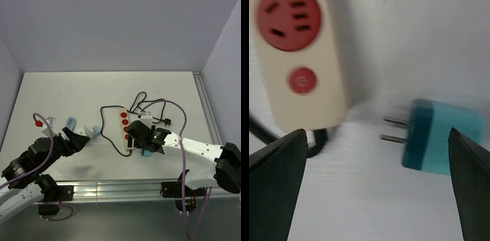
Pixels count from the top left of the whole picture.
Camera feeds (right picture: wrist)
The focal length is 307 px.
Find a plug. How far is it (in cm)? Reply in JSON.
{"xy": [443, 138], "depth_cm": 18.5}
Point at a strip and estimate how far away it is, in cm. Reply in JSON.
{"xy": [292, 18], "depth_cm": 16.9}
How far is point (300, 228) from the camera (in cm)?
24.4
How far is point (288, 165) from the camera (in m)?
0.125
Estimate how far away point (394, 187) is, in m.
0.227
